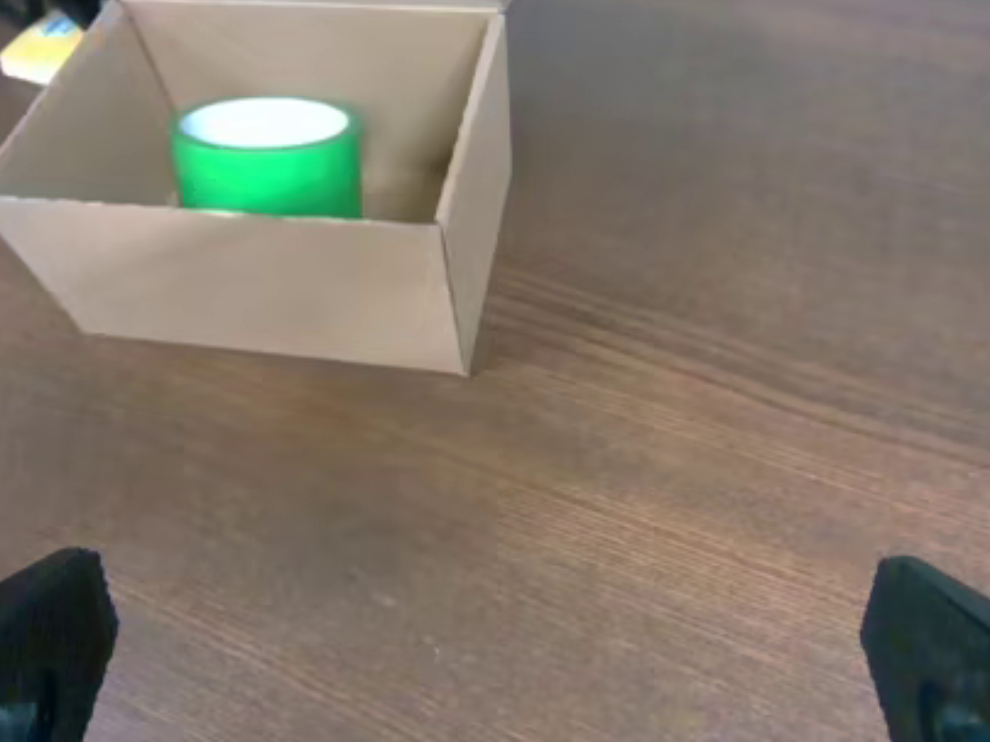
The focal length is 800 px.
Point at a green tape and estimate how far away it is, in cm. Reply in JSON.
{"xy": [265, 150], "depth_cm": 33.9}
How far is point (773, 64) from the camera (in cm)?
48.4
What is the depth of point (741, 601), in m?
0.294
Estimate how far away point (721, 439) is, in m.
0.335
